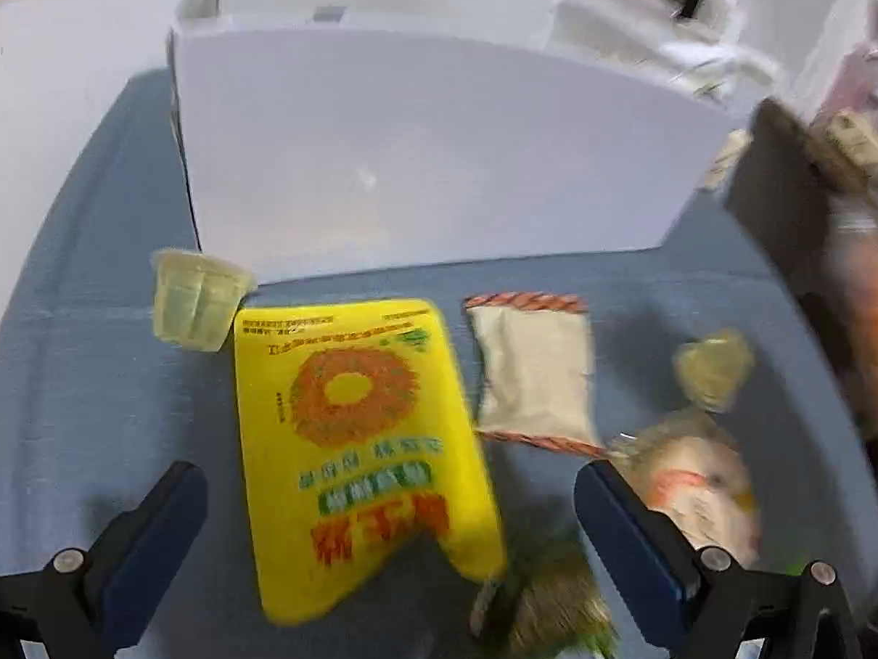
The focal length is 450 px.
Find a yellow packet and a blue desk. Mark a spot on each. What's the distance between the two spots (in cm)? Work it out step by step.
Yellow packet: pixel (360, 450), depth ≈ 14.1 cm
Blue desk: pixel (113, 414), depth ≈ 14.9 cm
Difference across the image ≈ 9.9 cm
Depth difference = 14.9 - 14.1 = 0.8 cm
Straight-line distance = √(difference across the image² + depth difference²) = √(9.9² + 0.8²) = 9.9 cm
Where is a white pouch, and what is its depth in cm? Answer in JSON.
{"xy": [538, 374], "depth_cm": 17.3}
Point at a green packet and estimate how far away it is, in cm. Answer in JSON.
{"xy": [538, 624], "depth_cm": 9.7}
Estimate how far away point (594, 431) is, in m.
0.180
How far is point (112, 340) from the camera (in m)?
0.167
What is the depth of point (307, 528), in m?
0.126
